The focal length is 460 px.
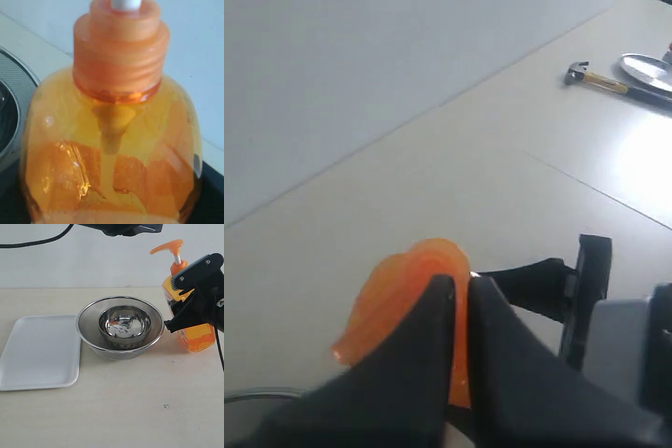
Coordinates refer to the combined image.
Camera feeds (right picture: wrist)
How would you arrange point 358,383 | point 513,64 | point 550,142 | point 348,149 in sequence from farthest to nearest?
1. point 513,64
2. point 550,142
3. point 348,149
4. point 358,383

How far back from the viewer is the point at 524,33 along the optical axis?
2.993 feet

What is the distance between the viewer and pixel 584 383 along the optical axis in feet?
0.216

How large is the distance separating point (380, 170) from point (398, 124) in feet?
0.346

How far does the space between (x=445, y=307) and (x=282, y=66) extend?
0.456 m

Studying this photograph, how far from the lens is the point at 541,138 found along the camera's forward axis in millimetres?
775

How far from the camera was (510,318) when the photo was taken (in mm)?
90

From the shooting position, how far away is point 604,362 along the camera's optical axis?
175 mm

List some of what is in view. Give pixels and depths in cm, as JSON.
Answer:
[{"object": "plate", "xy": [656, 73], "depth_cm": 101.9}, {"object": "hammer", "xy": [624, 87], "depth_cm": 93.1}]

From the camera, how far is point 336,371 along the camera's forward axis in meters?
0.437

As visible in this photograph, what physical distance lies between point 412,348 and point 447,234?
0.503m

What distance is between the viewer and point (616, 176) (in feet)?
2.399

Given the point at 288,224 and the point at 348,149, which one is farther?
the point at 348,149

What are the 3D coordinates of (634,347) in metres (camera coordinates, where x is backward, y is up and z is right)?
(-0.171, -0.046, 0.069)

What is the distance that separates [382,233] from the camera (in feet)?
1.866

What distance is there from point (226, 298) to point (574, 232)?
16.61 inches

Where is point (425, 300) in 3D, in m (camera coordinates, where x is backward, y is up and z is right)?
(-0.099, -0.016, -0.005)

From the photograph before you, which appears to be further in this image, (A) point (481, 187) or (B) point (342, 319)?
(A) point (481, 187)
